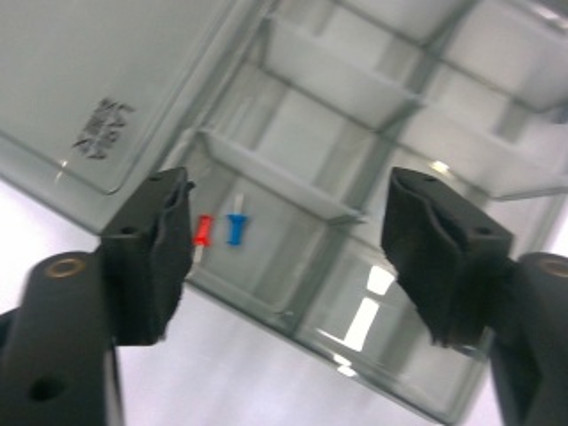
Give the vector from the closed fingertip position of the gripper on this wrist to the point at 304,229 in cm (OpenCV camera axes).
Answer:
(0.5, 0.1, 6.1)

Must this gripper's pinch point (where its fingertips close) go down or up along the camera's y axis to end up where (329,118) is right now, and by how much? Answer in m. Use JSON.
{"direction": "up", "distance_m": 0.051}

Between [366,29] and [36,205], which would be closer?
[36,205]

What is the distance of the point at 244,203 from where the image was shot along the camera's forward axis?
0.173 meters

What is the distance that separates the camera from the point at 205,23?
175 mm

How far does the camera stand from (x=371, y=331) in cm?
17.6

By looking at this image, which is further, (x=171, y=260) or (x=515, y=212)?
(x=515, y=212)

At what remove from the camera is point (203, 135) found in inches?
5.40

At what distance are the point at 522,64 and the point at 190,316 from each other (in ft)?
0.590

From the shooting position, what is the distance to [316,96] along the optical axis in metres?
0.178

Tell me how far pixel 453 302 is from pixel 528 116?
6.03 inches

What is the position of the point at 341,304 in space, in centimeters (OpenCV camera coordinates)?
(2.6, 4.1, 17.6)

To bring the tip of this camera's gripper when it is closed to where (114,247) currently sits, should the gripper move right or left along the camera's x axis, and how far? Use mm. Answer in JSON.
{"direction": "left", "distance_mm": 37}

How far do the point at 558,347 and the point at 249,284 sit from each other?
12.6cm

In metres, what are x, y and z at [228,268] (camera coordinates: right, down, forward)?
(-0.025, 0.025, 0.170)

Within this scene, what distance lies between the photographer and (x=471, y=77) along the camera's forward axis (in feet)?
0.623

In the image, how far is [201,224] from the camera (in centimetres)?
16.6

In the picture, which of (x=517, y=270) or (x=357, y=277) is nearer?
(x=517, y=270)

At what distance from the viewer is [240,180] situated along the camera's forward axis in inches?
6.82

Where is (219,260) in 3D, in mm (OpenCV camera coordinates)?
(-29, 21, 170)

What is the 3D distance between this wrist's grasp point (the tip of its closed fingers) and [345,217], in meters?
0.037

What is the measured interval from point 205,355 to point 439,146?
0.136 meters

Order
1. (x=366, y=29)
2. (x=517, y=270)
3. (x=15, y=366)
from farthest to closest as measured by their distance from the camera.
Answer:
1. (x=366, y=29)
2. (x=517, y=270)
3. (x=15, y=366)

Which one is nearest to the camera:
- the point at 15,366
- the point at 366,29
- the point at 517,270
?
the point at 15,366

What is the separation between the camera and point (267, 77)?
17.8cm

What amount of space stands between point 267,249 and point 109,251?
10.4cm

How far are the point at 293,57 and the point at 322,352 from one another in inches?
4.99
